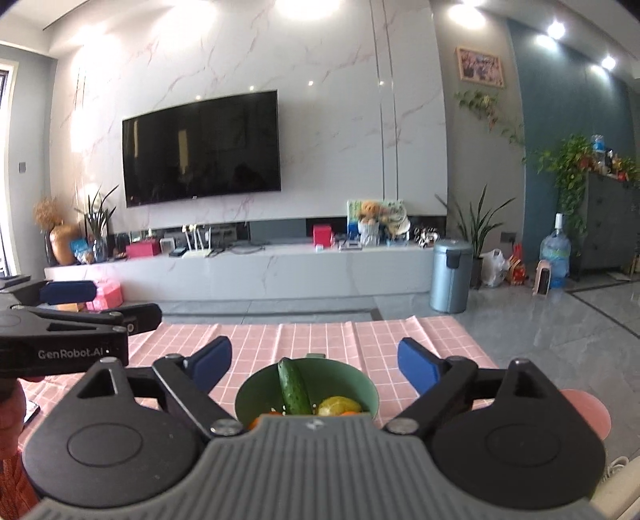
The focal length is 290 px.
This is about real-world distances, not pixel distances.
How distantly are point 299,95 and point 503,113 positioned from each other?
160.2cm

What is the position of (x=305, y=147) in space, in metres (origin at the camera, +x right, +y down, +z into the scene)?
(-0.072, -0.822, 1.907)

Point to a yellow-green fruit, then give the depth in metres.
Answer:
(338,405), 0.382 metres

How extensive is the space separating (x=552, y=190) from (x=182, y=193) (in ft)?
9.84

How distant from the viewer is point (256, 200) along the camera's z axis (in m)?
2.01

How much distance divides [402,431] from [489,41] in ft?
9.41

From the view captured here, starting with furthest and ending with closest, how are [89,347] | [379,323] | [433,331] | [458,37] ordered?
1. [458,37]
2. [379,323]
3. [433,331]
4. [89,347]

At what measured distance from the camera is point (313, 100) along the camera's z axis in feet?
5.94

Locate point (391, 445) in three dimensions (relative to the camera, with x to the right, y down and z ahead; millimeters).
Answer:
(15, 34, 50)

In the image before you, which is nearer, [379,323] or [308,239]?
[379,323]

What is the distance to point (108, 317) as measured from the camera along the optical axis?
5.82 inches

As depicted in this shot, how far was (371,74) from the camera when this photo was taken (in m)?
1.75

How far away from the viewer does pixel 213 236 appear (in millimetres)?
2030

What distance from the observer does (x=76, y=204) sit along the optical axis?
1974mm

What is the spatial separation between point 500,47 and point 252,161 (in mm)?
2302

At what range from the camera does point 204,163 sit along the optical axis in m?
1.85

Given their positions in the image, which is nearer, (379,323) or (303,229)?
(379,323)

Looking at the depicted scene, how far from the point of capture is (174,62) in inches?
66.48
